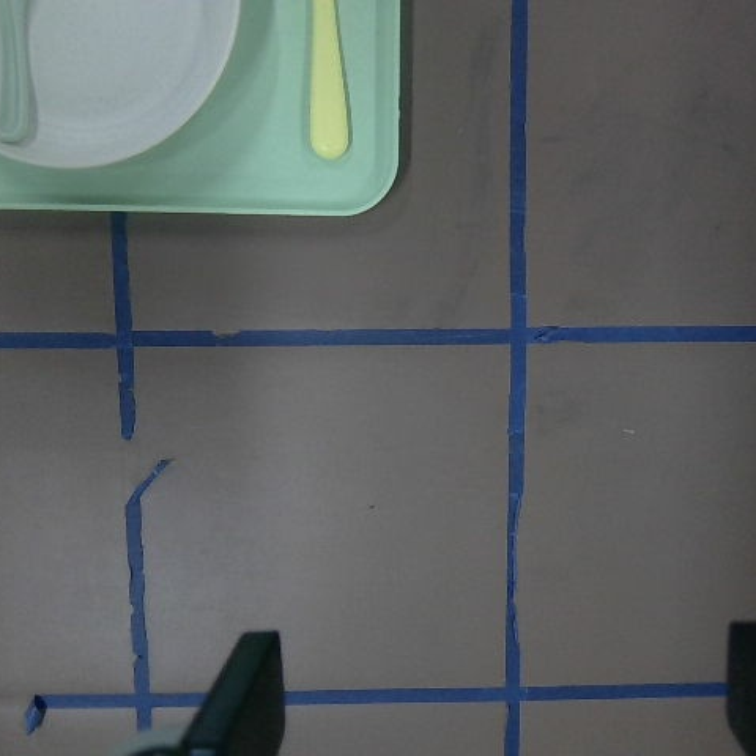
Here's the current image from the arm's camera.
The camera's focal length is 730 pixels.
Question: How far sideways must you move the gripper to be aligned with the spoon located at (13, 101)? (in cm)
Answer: Left: 26.9 centimeters

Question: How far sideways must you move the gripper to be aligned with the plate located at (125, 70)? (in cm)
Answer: Left: 20.4 centimeters

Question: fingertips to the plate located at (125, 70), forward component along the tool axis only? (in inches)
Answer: 11.5 inches

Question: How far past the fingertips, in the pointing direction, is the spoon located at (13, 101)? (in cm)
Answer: 28.6 centimeters

